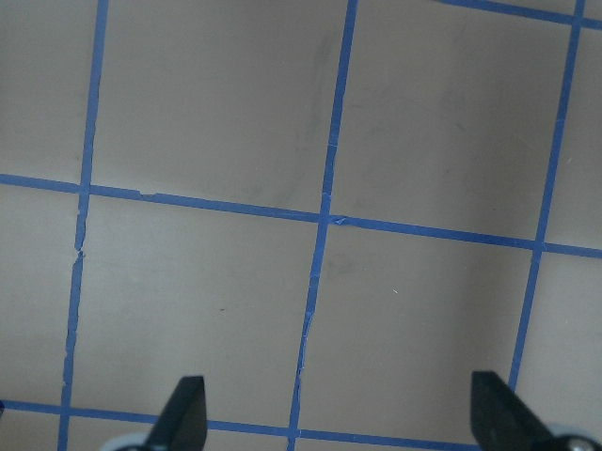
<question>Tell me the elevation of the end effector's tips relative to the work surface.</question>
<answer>The drop is 297 millimetres.</answer>
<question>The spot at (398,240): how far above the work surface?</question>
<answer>It's 0 millimetres up.</answer>
